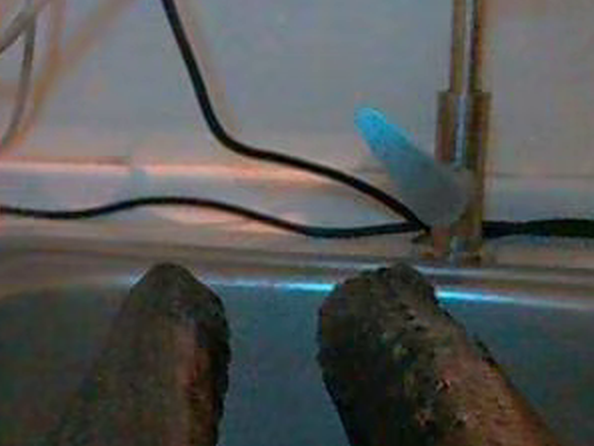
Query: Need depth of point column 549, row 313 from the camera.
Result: Its depth is about 39.6 cm.
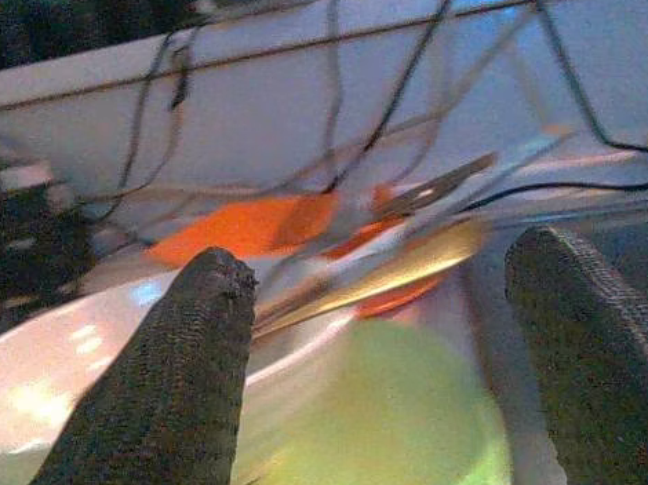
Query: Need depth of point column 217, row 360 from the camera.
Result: Its depth is about 8.2 cm.
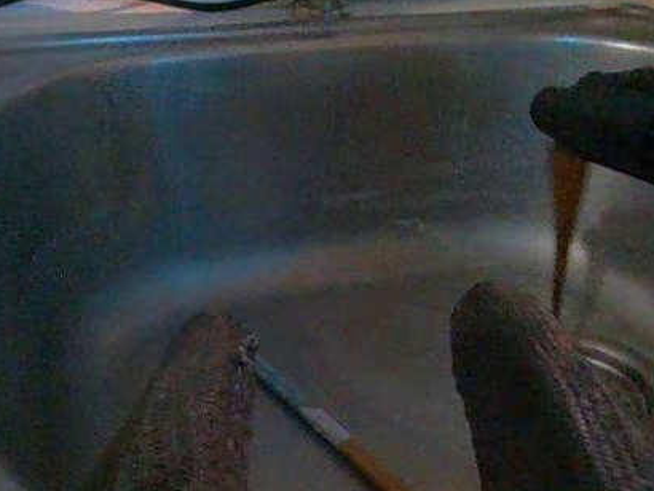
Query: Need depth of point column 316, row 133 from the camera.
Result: Its depth is about 46.1 cm.
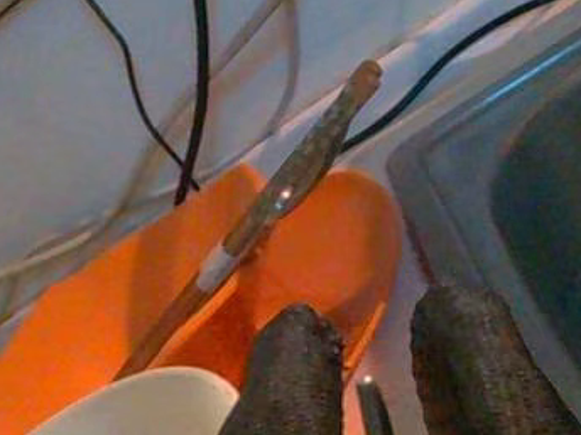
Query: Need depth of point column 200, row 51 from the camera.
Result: Its depth is about 39.7 cm.
